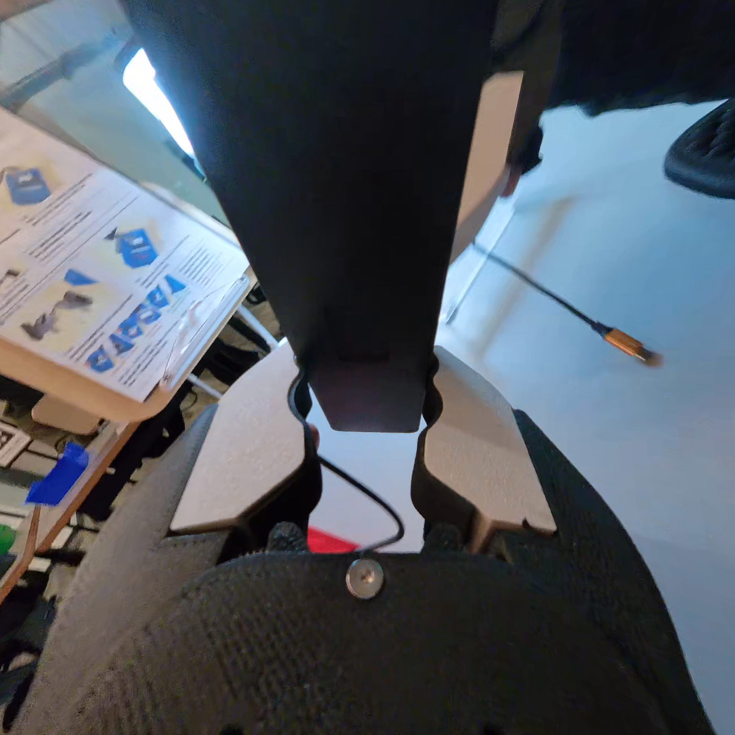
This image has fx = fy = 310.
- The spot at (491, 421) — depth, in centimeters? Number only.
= 8.6
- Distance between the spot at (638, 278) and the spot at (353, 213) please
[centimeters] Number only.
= 29.6
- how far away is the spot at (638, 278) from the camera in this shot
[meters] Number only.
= 0.251
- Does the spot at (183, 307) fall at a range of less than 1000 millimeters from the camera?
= Yes
